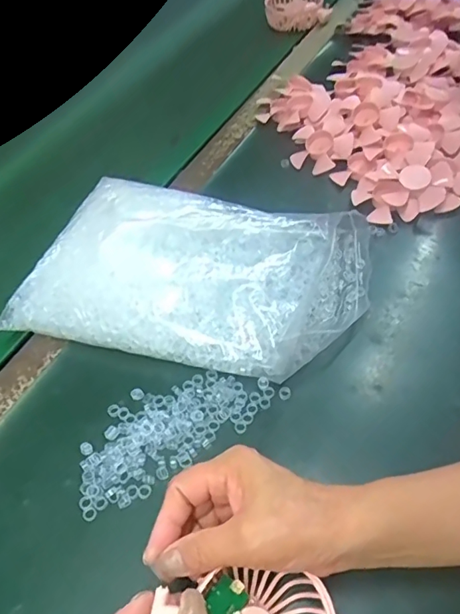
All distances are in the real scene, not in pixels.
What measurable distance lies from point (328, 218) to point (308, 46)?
0.406m

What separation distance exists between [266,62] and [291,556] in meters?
0.694

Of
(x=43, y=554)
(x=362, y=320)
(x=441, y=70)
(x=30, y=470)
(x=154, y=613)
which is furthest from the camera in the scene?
(x=441, y=70)

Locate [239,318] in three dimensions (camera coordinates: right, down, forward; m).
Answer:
(0.008, 0.010, 0.411)

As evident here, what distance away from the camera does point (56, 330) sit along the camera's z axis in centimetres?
42.1

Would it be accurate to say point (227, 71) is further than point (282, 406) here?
Yes

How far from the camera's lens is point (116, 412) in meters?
0.391

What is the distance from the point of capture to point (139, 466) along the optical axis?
359 millimetres

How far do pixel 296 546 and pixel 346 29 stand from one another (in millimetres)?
777

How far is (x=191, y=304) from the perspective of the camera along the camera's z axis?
1.382 ft

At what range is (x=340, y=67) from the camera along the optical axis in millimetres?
682

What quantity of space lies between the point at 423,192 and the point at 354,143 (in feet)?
0.368

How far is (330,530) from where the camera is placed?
0.821 ft

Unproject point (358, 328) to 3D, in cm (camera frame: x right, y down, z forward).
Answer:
(11.3, 1.9, 42.4)

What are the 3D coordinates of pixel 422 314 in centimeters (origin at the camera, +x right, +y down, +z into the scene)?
(17.0, 0.7, 42.7)

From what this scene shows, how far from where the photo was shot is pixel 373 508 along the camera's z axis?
0.258 m

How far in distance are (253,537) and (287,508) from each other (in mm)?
23

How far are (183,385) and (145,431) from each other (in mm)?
50

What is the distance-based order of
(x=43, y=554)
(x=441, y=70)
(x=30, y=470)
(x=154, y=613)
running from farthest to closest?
(x=441, y=70)
(x=30, y=470)
(x=43, y=554)
(x=154, y=613)

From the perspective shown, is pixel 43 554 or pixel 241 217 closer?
pixel 43 554

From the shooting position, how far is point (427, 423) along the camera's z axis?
37.0 cm

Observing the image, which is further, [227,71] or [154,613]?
[227,71]

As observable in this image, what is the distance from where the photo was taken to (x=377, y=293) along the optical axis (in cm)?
44.2
